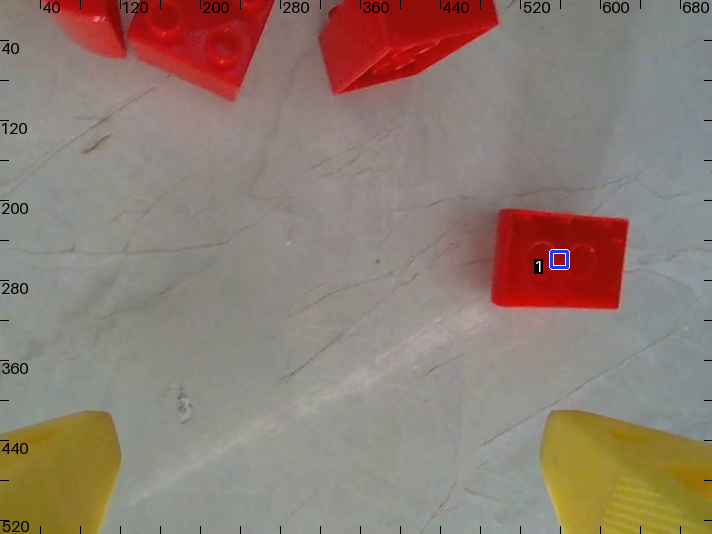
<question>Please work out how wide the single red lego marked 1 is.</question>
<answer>0.031 metres</answer>
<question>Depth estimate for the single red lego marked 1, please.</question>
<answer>0.162 metres</answer>
